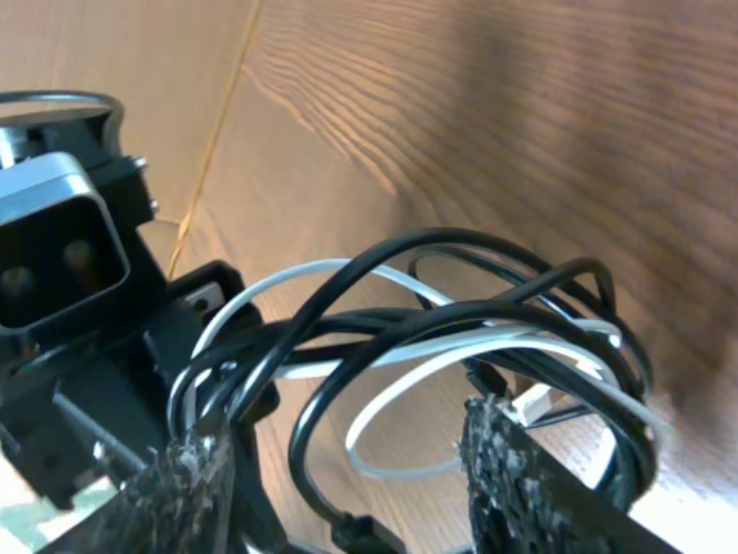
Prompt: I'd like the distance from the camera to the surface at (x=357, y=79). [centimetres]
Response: The depth is 43.8 cm.

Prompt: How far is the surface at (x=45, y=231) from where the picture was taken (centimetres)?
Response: Its depth is about 13.1 cm.

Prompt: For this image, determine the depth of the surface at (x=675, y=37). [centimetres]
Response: 22.6 cm from the camera.

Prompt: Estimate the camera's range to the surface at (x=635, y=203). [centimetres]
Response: 22.9 cm, roughly.

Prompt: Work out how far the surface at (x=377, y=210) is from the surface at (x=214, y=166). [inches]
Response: They're about 17.2 in apart.

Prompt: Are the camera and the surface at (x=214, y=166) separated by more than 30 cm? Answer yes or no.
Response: Yes

